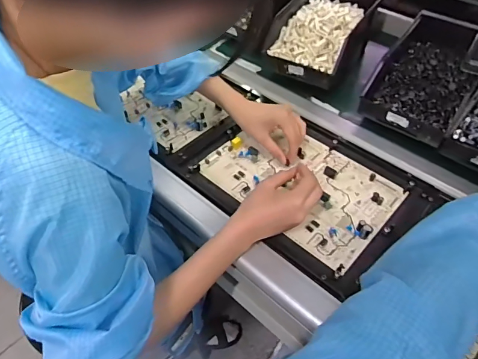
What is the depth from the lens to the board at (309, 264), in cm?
61.1
